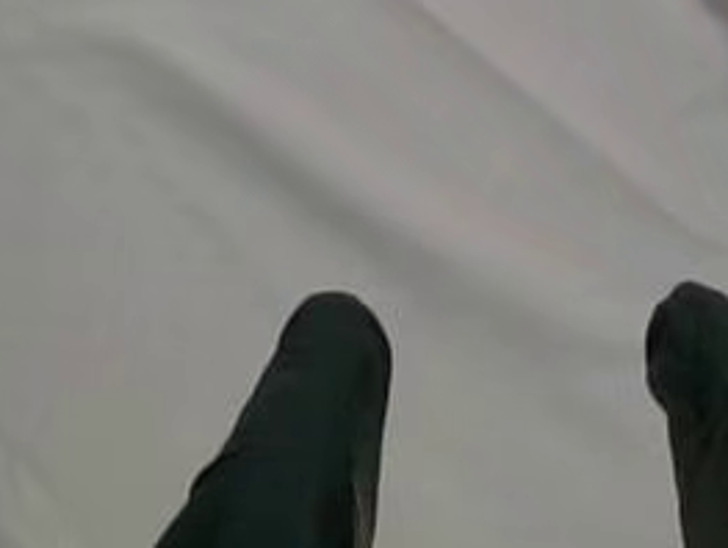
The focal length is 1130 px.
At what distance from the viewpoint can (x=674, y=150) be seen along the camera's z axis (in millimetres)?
389

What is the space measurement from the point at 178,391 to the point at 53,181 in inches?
4.93

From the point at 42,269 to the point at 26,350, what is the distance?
0.119ft

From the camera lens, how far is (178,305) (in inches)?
15.89

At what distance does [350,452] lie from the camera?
0.079 metres

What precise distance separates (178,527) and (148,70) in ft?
1.416

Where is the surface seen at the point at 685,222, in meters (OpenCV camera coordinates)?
(0.108, -0.017, 0.371)

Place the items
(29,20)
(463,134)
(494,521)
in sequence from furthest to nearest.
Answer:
(29,20)
(463,134)
(494,521)

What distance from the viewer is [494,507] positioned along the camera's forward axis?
1.081 ft

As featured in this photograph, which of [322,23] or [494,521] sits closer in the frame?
[494,521]

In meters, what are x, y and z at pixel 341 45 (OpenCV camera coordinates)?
(-0.009, -0.096, 0.466)

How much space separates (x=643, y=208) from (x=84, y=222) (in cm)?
21.2

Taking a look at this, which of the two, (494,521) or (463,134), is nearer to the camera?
(494,521)

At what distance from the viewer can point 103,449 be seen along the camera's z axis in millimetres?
375

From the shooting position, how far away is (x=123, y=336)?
40.2cm

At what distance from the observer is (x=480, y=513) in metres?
0.330

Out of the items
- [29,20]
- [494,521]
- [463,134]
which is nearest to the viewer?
[494,521]

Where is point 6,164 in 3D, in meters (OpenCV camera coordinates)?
(-0.147, -0.046, 0.470)

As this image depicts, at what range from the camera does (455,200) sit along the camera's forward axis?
40.1 cm

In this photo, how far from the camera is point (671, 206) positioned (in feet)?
1.233

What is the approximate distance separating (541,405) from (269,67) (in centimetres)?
20.0

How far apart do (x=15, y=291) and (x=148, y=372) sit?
0.236 feet
